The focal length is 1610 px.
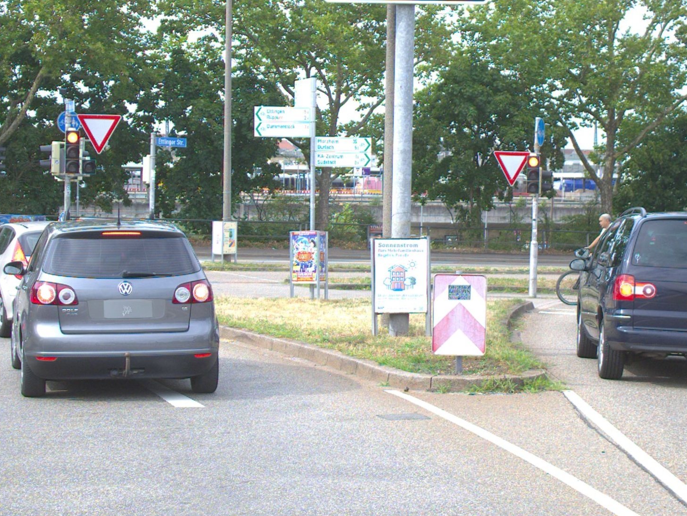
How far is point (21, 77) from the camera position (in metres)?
50.0

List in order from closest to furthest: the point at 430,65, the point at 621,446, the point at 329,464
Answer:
the point at 329,464, the point at 621,446, the point at 430,65

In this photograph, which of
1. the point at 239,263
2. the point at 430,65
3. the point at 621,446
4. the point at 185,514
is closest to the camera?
the point at 185,514

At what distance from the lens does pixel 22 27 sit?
5276 cm

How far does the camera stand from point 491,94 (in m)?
57.9

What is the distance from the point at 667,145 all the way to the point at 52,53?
982 inches

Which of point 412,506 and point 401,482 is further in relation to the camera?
point 401,482

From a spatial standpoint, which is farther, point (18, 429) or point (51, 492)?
point (18, 429)

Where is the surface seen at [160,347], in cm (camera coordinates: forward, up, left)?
(1364, -75, 155)

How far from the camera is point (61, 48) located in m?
49.3

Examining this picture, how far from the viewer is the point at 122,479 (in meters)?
10.1

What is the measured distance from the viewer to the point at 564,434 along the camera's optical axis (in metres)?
12.3

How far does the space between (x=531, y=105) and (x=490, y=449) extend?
4857cm

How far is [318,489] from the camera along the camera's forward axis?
9.76m

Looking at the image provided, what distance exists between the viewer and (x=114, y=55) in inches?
1969

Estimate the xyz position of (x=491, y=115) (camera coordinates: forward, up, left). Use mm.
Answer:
(58088, 5101, -5335)

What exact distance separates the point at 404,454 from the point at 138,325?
3540 millimetres

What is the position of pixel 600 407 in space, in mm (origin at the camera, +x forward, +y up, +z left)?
(14008, -1288, -2225)

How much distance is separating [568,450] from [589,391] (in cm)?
405

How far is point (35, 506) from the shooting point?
9.01 meters

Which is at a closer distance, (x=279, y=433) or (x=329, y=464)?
(x=329, y=464)

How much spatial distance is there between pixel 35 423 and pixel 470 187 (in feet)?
161

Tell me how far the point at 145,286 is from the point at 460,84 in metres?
46.0
